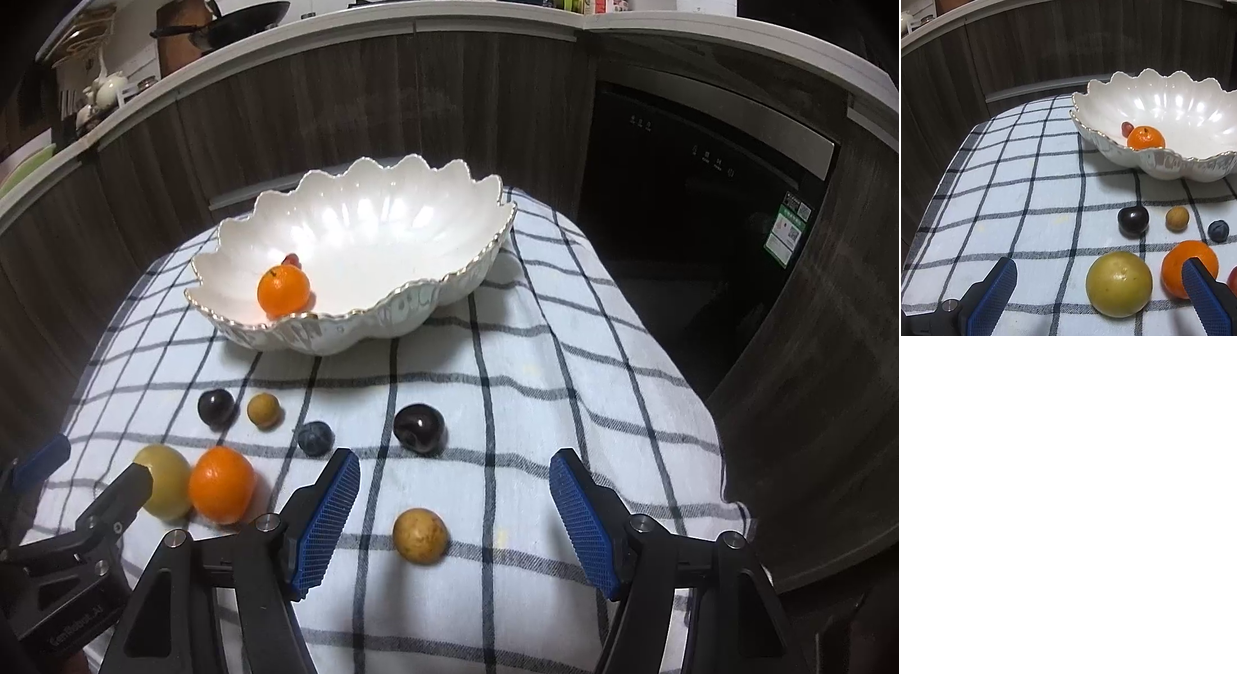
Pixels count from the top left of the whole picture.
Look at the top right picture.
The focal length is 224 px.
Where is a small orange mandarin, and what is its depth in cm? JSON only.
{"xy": [1146, 138], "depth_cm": 25.0}
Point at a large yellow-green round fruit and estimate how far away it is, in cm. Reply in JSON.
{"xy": [1119, 284], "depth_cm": 13.3}
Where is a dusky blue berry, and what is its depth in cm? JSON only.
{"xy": [1217, 231], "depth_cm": 18.7}
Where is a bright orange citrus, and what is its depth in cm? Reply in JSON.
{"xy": [1176, 267], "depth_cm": 14.5}
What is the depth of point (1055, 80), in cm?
73.3
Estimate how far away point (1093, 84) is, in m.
0.33
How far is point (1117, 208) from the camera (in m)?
0.23
